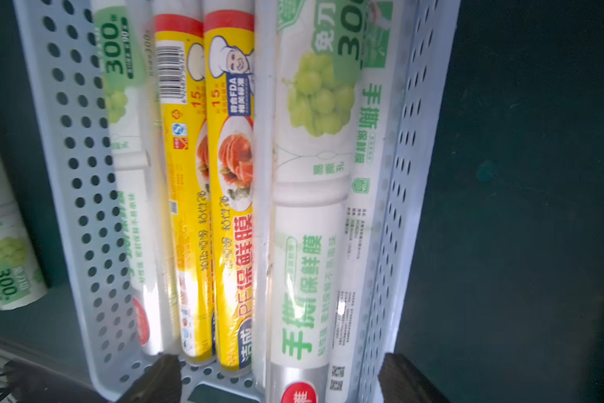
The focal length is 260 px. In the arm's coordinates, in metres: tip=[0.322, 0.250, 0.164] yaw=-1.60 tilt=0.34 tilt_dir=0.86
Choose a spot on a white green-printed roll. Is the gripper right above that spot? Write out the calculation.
White green-printed roll: pixel (306, 237)
Going straight down, the gripper lands at: (313, 287)
Offset right in the picture ≈ -0.005 m
Offset up in the picture ≈ 0.029 m
Picture right, in the arm's axes = (cos(yaw), sin(yaw)) = (cos(-1.60), sin(-1.60)) = (-0.029, -1.000)
Picture up, in the arm's axes = (-sin(yaw), cos(yaw)) = (1.000, -0.029)
Move = offset right × picture right + offset up × picture up = -0.005 × (-0.029, -1.000) + 0.029 × (1.000, -0.029) = (0.029, 0.004) m
New position = tip + move = (0.322, 0.250) + (0.029, 0.004) = (0.351, 0.254) m
Distance to move = √(0.029² + 0.004²) = 0.029 m
Lined up (within 0.02 m)? 0.029 ≥ 0.02, so no
